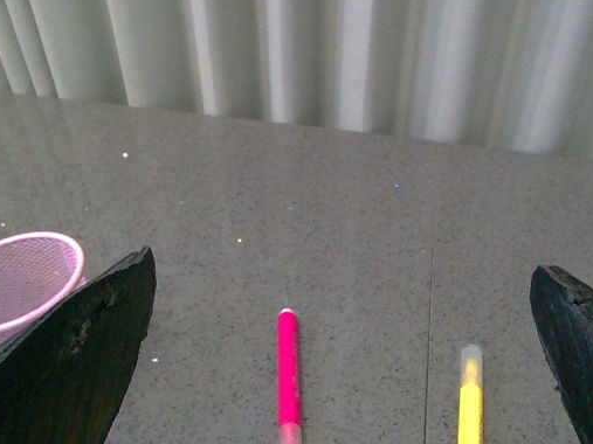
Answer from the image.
Query: How far do I shift left or right to line up with the pink pen at 289,400?
Result: left 2.0 centimeters
Query: Tell me the horizontal and vertical moves to align the end effector with the yellow marker at 471,384.
Result: right 11.0 centimeters / down 23.0 centimeters
Query: How far must the jaws travel forward to reach the level of the yellow marker at 471,384?
Result: 13.4 centimeters
Query: After a 20 centimeters push forward along its pointing axis, is the end effector still shy of the pink pen at 289,400? Return a boolean.
Result: false
